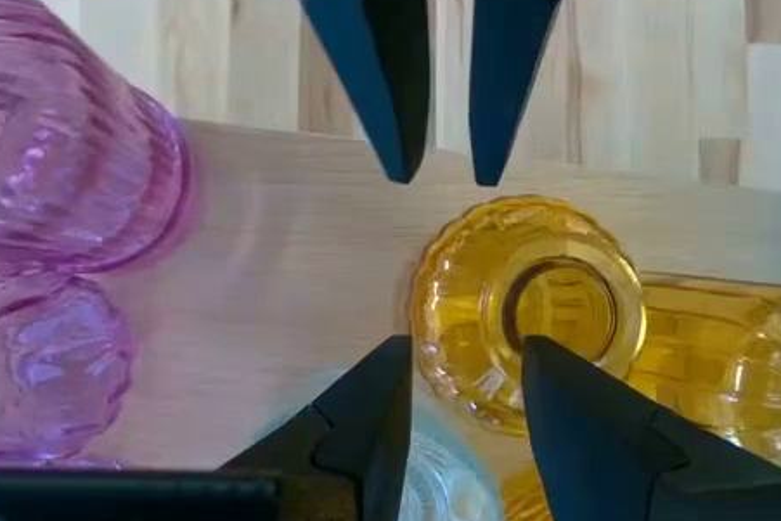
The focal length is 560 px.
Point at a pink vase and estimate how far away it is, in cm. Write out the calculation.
Pixel: (30, 163)
Edges: (2, 257), (36, 1)
Size in the image = √((36 - 2)² + (257 - 1)²) = 258 px
Real size ≈ 5.6 cm
Depth = focal length × real size / size in the image = 560 × 5.6 / 258 = 12.2 cm
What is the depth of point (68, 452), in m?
0.156
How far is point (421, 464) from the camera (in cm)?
13.1
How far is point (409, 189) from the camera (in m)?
0.212
